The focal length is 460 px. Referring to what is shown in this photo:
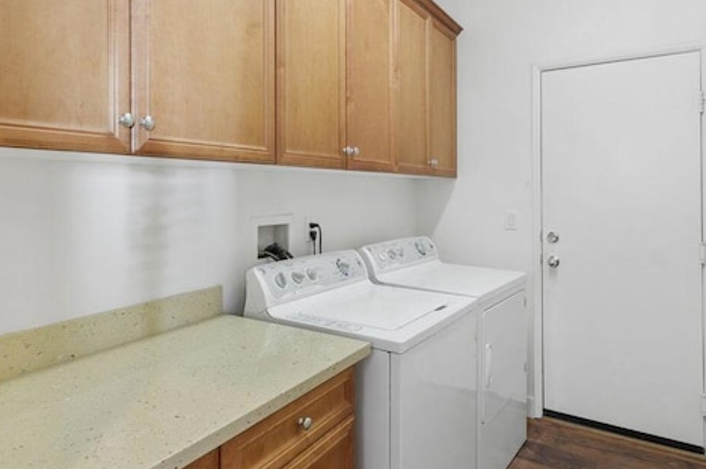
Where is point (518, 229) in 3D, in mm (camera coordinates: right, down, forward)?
(979, -27, 2721)

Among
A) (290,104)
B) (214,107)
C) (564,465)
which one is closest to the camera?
(214,107)

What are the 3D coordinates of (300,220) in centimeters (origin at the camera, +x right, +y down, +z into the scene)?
(-23, -6, 212)

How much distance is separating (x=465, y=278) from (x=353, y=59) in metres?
1.16

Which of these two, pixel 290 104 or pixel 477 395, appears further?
pixel 477 395

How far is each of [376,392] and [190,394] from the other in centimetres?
53

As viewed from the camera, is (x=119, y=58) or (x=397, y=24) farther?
(x=397, y=24)

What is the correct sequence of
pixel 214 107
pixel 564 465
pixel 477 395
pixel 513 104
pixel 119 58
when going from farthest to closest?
pixel 513 104, pixel 564 465, pixel 477 395, pixel 214 107, pixel 119 58

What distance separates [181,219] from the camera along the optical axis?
1599mm

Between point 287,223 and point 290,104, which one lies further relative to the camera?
point 287,223

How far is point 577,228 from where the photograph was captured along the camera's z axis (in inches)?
101

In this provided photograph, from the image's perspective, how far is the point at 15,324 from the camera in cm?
119

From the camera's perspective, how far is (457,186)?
9.61ft

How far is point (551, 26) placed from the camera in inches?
102

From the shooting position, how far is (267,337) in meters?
1.42

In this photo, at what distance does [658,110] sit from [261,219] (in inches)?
80.4

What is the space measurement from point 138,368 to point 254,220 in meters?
0.81

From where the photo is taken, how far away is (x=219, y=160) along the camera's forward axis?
1295 millimetres

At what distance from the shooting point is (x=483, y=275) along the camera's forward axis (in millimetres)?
2360

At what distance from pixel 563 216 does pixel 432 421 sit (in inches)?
63.6

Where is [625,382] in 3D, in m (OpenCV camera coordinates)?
(1.46, 0.79, 2.45)

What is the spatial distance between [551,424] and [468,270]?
1.03 meters

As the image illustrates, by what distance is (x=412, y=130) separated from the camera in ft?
7.53
